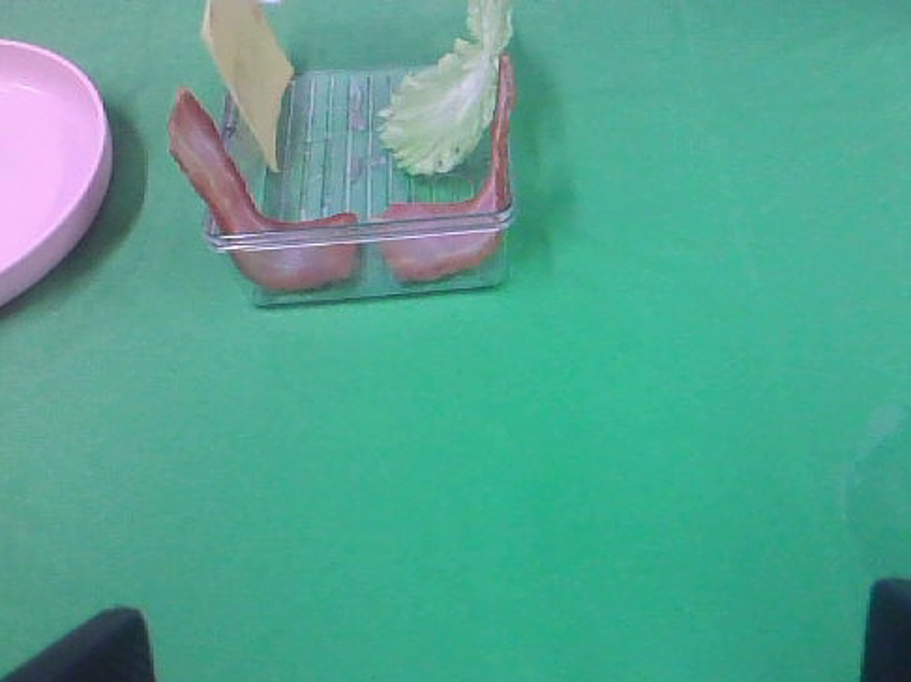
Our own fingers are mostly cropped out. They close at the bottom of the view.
Right or left: which way to slide the gripper toward the cheese slice? left
need to line the fingers up with the bacon located at (x=197, y=148), which way, left or right? left
What's the range from the camera to the cheese slice? Give it in meters. Digits only. 0.484
